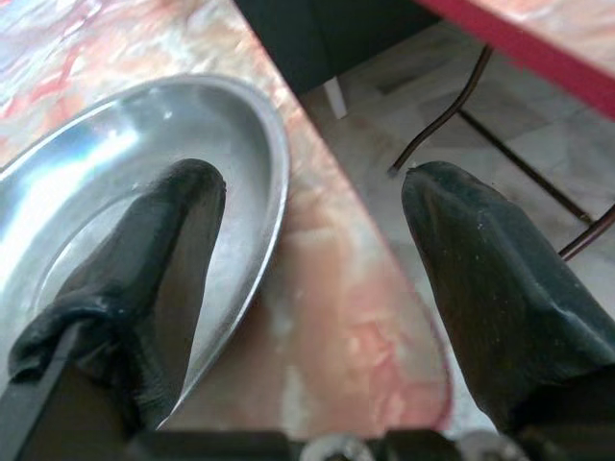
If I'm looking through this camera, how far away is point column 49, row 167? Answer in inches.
8.2
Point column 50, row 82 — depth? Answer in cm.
36.1
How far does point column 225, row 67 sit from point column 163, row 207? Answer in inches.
8.6
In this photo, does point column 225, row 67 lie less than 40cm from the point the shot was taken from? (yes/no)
yes
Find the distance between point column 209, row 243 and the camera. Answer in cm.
9.1
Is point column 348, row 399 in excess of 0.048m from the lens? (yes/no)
yes
